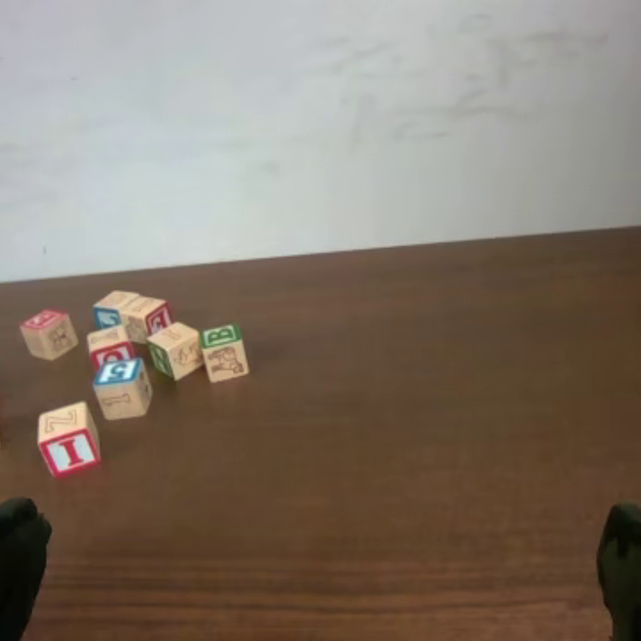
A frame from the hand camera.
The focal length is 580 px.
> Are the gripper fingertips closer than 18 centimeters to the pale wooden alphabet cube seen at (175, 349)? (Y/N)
N
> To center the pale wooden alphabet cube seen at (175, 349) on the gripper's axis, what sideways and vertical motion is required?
left 11.0 centimeters, then down 13.1 centimeters
